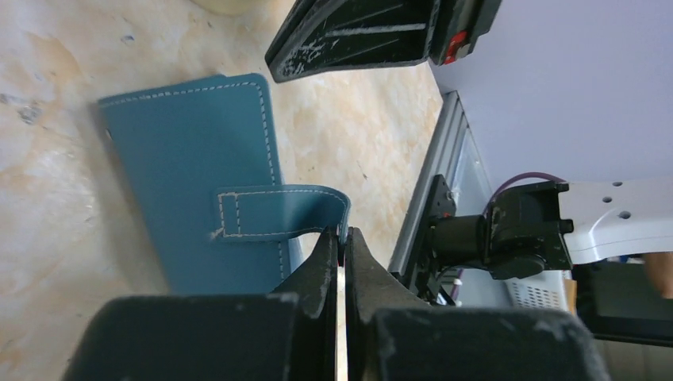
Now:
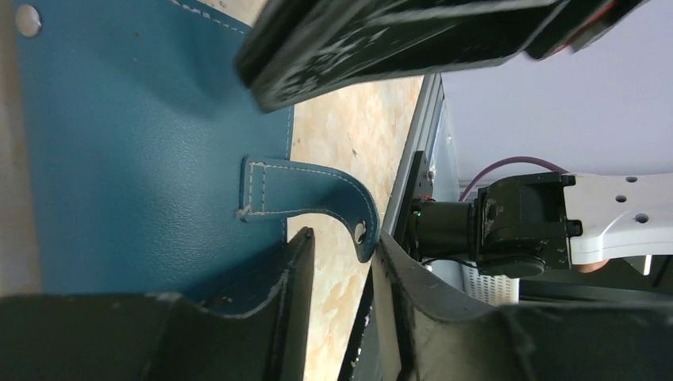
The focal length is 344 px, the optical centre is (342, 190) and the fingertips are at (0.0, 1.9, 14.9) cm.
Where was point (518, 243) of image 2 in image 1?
[518, 241]
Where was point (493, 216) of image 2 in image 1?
[497, 221]
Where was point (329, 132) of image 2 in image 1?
[340, 161]
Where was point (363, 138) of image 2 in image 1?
[374, 165]
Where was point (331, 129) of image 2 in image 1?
[341, 159]
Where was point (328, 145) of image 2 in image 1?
[340, 171]
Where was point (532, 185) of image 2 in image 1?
[531, 193]
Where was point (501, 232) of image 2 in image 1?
[502, 233]
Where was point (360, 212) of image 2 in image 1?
[336, 217]
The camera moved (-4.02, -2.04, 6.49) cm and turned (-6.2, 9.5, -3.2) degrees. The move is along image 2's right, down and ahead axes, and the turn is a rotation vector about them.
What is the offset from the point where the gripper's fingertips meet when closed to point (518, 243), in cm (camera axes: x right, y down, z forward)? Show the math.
Match in image 1: (518, 241)
Lens distortion: small
With the camera's turn undone = (518, 241) rotated by (6.2, -9.5, 3.2) degrees = (448, 209)
Disparity in x = 448 - 518 = -70 px
Pixels from centre = 448 - 342 = 106 px
Depth = (focal length * move right - pixels from centre * move ahead) / disparity = (344 * (-4.02) - 106 * 6.49) / (-70) = (-1382.88 - 687.94) / (-70) = -2070.82 / (-70) = 29.6 cm
Right of the camera: about 15.3 cm
Down from the camera: about 4.6 cm
Offset = (right, down, depth) - fingertips = (15.3, 4.6, 29.6) - (0.0, 1.9, 14.9) = (15.3, 2.7, 14.7) cm
Between the fingers? no
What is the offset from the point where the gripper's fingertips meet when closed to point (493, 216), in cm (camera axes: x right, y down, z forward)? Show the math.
Match in image 1: (497, 221)
Lens distortion: small
With the camera's turn undone = (497, 221) rotated by (6.2, -9.5, 3.2) degrees = (431, 189)
Disparity in x = 431 - 493 = -62 px
Pixels from centre = 431 - 342 = 89 px
Depth = (focal length * move right - pixels from centre * move ahead) / disparity = (344 * (-4.02) - 89 * 6.49) / (-62) = (-1382.88 - 577.61) / (-62) = -1960.49 / (-62) = 31.6 cm
Right of the camera = (x - centre x) * depth / focal length = (493 - 342) * 31.6 / 344 = 13.9 cm
Down from the camera = (y - centre y) * depth / focal length = (216 - 190) * 31.6 / 344 = 2.4 cm
Offset = (right, down, depth) - fingertips = (13.9, 2.4, 31.6) - (0.0, 1.9, 14.9) = (13.9, 0.5, 16.7) cm
Between the fingers? no
